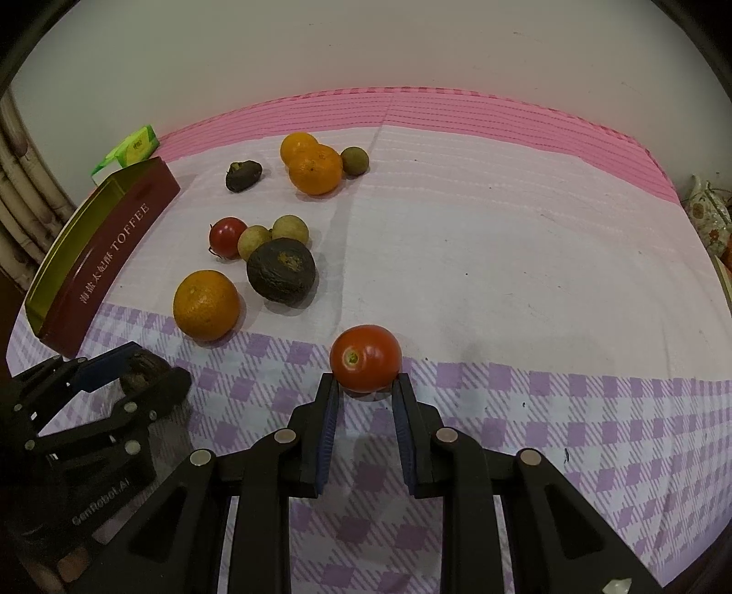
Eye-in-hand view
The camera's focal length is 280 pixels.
What's the camera depth reading for pixel 449,416 (m)?
around 0.118 m

What's the range from the camera to pixel 255,121 (m)?
around 0.323 m

Which is farther from the spot the photo was taken from, pixel 404,335 or pixel 241,214?
pixel 241,214

Using depth, how far is pixel 458,260 from pixel 241,214 (m)?
around 0.171 m

depth of pixel 293,264
Give it in m.
around 0.145 m

Along the viewing direction, how far away is pixel 458,260 (m)?
around 0.159 m

Estimate depth: pixel 175,429. Give it in m.
around 0.125 m

